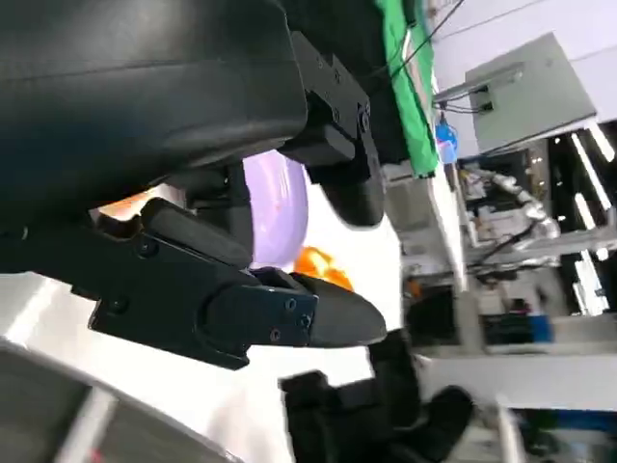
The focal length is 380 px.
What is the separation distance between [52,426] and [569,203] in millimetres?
4857

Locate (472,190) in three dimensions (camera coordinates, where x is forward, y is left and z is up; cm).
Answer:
(272.6, -114.6, 30.7)

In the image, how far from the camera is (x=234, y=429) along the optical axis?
0.31 m

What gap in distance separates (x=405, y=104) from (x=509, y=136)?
0.57 metres

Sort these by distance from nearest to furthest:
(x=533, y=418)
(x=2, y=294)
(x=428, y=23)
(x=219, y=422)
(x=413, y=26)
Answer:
(x=2, y=294), (x=219, y=422), (x=413, y=26), (x=428, y=23), (x=533, y=418)

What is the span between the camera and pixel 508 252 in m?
2.26

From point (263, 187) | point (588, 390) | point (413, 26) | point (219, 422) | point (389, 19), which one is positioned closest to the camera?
point (219, 422)

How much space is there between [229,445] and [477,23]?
213.6 cm

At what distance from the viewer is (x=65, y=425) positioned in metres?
0.86

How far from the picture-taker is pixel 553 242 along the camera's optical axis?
2114mm

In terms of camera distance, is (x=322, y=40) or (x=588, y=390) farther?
(x=588, y=390)

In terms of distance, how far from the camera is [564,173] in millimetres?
4243

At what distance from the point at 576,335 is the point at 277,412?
17.497 ft

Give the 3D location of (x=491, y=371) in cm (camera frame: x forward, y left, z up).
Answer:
(275.6, -129.8, -102.0)

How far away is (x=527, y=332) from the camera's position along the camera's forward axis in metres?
4.80

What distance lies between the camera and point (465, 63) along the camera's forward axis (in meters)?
1.97

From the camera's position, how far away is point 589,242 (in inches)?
79.53

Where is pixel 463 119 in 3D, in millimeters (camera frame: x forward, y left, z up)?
(2046, -809, 619)

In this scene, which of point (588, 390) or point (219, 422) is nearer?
point (219, 422)

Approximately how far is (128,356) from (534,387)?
2991mm

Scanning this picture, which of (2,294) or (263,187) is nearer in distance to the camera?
(2,294)

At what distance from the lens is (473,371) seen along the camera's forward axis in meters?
2.83

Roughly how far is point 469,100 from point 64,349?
1.62 metres
